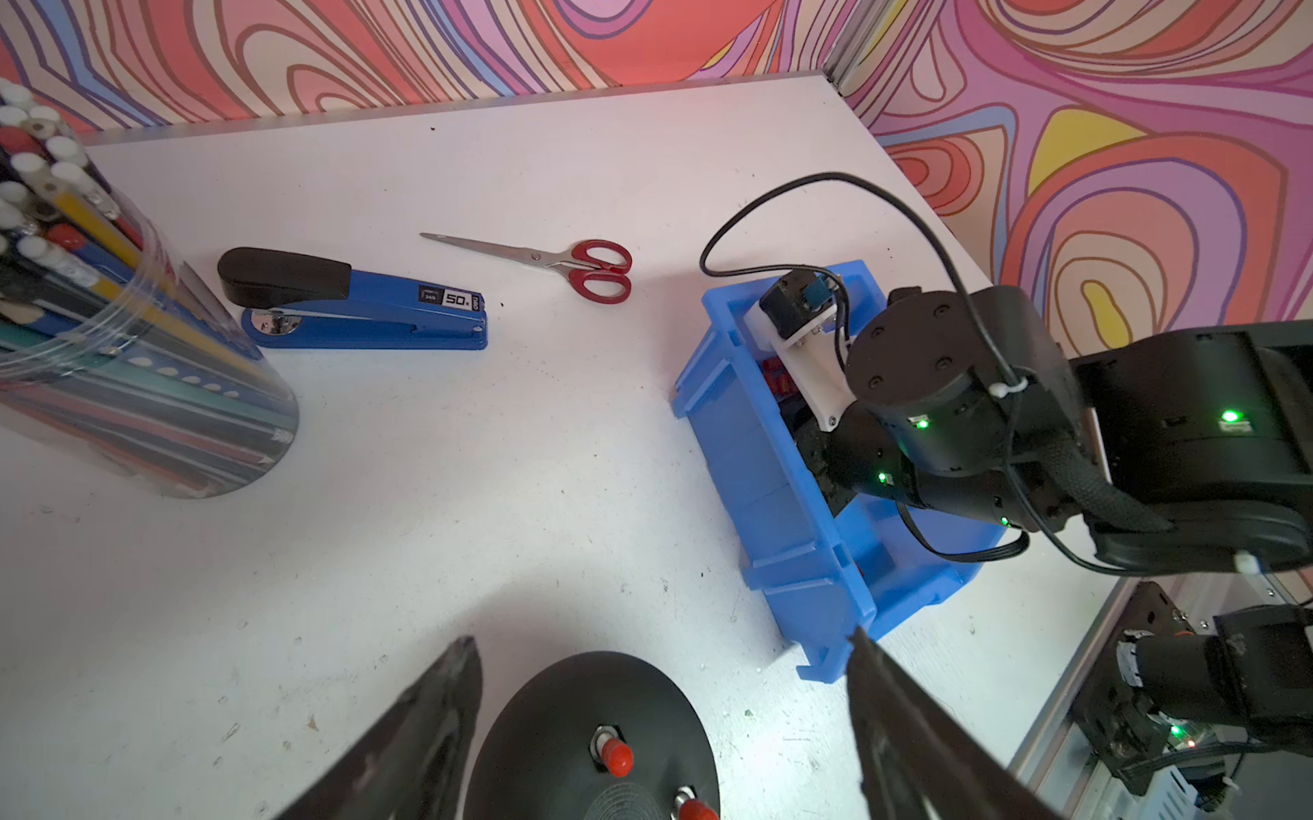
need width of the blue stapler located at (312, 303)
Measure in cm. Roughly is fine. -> roughly 5 cm
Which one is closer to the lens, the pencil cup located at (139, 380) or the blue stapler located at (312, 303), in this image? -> the pencil cup
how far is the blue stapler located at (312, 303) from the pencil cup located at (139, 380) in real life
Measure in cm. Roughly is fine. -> roughly 12 cm
